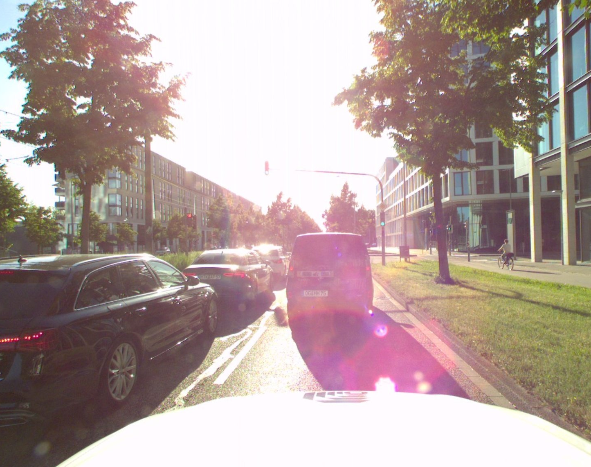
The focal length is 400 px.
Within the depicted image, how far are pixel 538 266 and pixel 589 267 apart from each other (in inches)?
118

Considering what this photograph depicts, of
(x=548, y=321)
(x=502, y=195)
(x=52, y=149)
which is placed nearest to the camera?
(x=548, y=321)

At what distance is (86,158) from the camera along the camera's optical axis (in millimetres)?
14941

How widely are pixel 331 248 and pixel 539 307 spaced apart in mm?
4561

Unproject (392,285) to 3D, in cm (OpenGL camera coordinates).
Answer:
(321, -165, -1246)

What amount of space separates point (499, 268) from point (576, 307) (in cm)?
1584

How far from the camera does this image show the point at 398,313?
8.41 metres

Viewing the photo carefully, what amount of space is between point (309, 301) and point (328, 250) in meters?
1.04

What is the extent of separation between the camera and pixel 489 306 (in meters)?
8.05

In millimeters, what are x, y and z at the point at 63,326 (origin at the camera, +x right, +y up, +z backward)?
(-1835, -742, -3369)

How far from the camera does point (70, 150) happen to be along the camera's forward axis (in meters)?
12.5

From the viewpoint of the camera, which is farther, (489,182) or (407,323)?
(489,182)

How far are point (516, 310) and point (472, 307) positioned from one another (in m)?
0.82

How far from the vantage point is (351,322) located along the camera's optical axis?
7583 millimetres

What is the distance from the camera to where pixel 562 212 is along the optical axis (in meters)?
23.1

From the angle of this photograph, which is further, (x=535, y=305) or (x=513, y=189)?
(x=513, y=189)

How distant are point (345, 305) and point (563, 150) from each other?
23352 millimetres

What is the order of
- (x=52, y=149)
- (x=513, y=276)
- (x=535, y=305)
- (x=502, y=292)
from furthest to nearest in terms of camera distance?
(x=513, y=276) → (x=52, y=149) → (x=502, y=292) → (x=535, y=305)

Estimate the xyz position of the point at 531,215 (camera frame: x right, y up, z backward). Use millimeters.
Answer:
(17342, 1249, -27469)

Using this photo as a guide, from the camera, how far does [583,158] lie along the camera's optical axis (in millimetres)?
24485

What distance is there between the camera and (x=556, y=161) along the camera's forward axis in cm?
2524

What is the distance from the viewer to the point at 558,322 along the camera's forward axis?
251 inches

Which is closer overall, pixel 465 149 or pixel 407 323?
pixel 407 323
